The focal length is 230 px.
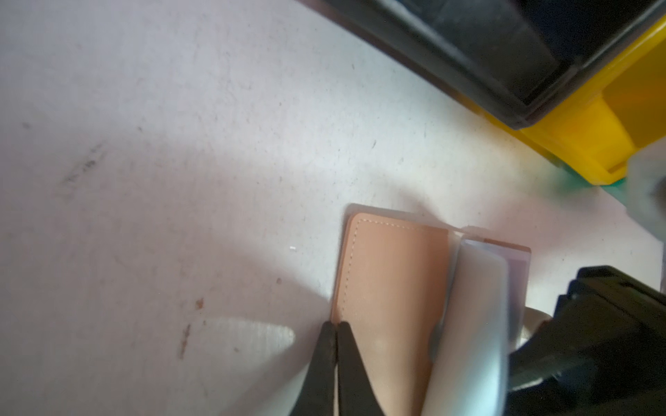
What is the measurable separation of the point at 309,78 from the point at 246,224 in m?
0.054

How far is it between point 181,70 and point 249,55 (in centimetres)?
2.1

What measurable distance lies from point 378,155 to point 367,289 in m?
0.055

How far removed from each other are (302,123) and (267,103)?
0.045 feet

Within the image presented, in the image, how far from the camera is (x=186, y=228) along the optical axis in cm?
7.3

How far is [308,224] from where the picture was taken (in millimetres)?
91

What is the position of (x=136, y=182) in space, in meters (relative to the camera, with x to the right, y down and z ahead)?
(-0.057, -0.006, 0.066)

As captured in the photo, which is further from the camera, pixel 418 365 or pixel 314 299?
pixel 418 365

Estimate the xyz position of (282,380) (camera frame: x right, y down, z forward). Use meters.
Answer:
(-0.020, 0.063, 0.090)

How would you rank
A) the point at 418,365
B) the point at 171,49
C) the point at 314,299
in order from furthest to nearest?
the point at 418,365 > the point at 314,299 > the point at 171,49

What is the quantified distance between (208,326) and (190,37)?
85 millimetres

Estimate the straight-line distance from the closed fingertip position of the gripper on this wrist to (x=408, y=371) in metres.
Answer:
0.049

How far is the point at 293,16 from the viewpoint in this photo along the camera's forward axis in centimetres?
8.2

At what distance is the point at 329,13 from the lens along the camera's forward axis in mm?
88

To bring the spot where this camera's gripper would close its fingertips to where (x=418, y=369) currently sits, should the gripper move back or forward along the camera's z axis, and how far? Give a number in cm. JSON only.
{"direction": "forward", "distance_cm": 2.4}

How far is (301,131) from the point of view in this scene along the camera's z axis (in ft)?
0.283

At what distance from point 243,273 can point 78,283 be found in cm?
4.1

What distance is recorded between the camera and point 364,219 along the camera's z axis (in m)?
0.099

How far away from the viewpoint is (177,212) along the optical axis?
7.1 centimetres

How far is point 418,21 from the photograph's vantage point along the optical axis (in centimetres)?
7.2

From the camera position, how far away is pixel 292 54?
0.272ft

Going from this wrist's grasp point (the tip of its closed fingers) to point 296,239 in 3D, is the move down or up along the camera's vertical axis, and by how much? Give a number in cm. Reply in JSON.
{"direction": "up", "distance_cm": 3.8}

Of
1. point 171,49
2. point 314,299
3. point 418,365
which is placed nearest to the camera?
point 171,49

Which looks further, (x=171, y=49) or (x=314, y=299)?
(x=314, y=299)

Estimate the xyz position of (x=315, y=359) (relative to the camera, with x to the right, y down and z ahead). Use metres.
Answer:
(-0.006, 0.045, 0.073)

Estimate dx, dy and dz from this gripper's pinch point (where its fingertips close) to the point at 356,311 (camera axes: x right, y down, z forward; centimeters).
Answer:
(1.0, -0.8, 0.7)

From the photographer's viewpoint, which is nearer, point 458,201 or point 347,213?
point 347,213
